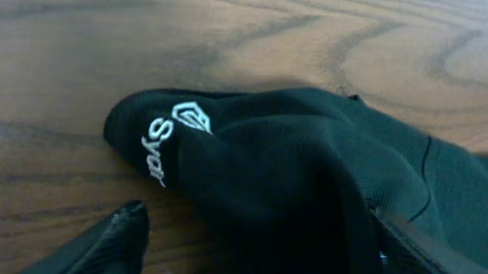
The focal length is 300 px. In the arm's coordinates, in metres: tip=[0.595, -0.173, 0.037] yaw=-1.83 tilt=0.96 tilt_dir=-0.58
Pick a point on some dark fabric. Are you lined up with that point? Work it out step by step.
Dark fabric: at (299, 158)
Spot straight below the gripper: (242, 216)
Gap right in the image ≈ 0.018 m
Gap up in the image ≈ 0.019 m
Image right, in the arm's axes = (cos(yaw), sin(yaw)) = (cos(-1.83), sin(-1.83)) = (-0.256, -0.967)
Image up, in the arm's axes = (-sin(yaw), cos(yaw)) = (0.967, -0.256)
Move = gap right · image right + gap up · image up = 0.018 · (-0.256, -0.967) + 0.019 · (0.967, -0.256) = (0.014, -0.022) m
Goal = tip + move = (0.595, -0.173) + (0.014, -0.022) = (0.609, -0.195) m
Length of the move = √(0.014² + (-0.022)²) = 0.026 m
Lined up (within 0.02 m)? 0.026 ≥ 0.02, so no
